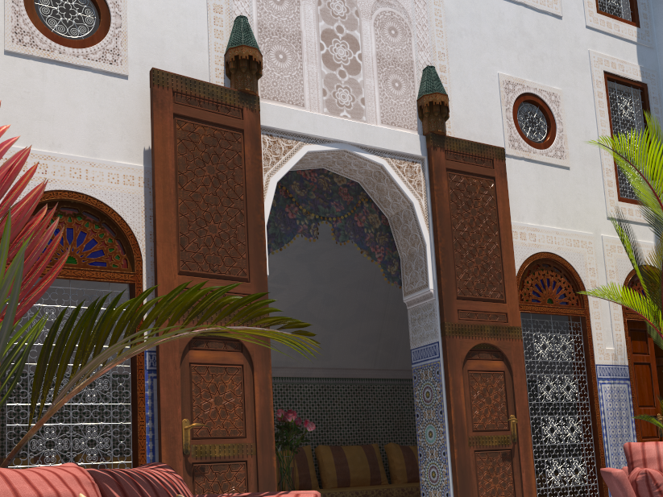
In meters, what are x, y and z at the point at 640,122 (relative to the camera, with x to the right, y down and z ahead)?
(2.31, -0.92, 5.64)

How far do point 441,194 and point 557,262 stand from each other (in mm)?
1017

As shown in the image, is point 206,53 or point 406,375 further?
point 406,375

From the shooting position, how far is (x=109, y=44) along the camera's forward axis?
11.6 ft

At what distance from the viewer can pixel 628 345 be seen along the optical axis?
479cm

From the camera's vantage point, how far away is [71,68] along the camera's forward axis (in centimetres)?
341

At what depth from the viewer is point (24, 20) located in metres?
3.36

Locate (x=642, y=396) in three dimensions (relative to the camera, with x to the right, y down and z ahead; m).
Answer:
(2.11, 1.00, 4.77)

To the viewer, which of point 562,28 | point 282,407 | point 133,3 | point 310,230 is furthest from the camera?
point 282,407

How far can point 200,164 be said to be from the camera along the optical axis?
137 inches

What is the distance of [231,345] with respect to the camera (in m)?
3.31

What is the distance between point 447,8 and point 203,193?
224 centimetres

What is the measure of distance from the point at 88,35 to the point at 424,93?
314 centimetres

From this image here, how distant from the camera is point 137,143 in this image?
346 centimetres

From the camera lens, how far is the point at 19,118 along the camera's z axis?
3.22m

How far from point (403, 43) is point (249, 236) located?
1716 mm

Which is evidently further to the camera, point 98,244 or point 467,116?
point 467,116

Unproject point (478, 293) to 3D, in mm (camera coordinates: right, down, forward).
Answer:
(859, 267, 4174)

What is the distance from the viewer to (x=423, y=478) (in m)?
3.97

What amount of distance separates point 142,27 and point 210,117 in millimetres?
552

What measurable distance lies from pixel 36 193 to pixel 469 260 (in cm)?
259

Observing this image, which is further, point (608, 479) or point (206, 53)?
point (206, 53)

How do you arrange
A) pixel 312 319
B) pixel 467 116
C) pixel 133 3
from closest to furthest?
pixel 133 3, pixel 467 116, pixel 312 319
